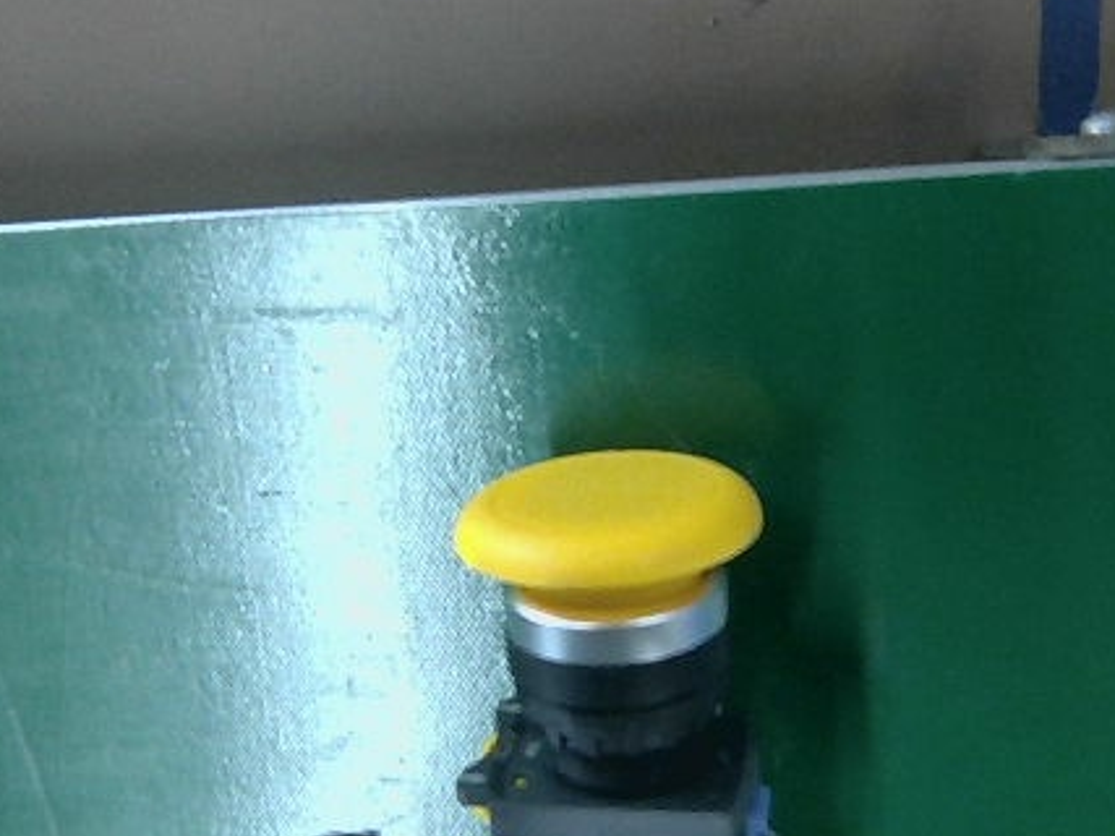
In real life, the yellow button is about 3.9 cm long.
